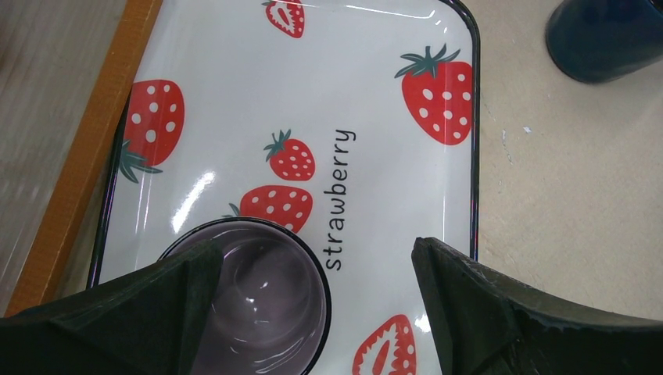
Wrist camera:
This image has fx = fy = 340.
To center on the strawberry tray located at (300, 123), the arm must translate left.
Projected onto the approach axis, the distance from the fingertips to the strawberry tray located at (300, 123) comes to 13 cm.
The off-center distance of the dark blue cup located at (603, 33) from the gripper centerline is 20 cm right.
